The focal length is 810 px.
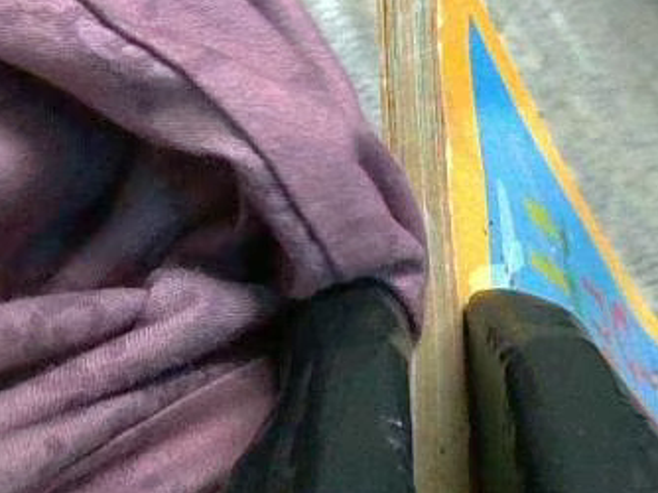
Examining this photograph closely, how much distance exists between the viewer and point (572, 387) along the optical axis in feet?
0.227

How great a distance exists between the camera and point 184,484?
0.272ft

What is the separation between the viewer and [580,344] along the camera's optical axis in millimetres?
76

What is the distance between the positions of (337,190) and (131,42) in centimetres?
2.6

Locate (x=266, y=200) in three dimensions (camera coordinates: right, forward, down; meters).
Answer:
(-0.006, 0.083, -0.005)

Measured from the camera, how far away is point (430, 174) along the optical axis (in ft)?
0.379

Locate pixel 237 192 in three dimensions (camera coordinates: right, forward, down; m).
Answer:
(-0.010, 0.087, -0.006)

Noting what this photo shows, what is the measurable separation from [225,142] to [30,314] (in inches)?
1.00

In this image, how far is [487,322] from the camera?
0.272 ft

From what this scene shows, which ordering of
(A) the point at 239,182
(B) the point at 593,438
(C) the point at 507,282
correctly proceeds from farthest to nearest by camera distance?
(C) the point at 507,282 → (A) the point at 239,182 → (B) the point at 593,438

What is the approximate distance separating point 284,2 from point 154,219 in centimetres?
2.9

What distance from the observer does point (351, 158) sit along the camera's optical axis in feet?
0.286

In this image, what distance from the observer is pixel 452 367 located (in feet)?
0.298

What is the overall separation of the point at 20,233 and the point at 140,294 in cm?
1.4

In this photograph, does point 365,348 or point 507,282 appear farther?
point 507,282

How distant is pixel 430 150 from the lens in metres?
0.119

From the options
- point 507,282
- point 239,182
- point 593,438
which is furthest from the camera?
point 507,282

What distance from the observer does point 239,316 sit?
8.6cm

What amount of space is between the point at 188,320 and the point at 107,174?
0.019 meters

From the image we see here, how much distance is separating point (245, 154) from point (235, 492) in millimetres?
34

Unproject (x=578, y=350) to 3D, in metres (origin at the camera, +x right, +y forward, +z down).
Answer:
(0.024, 0.074, 0.010)

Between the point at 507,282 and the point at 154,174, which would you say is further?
the point at 507,282
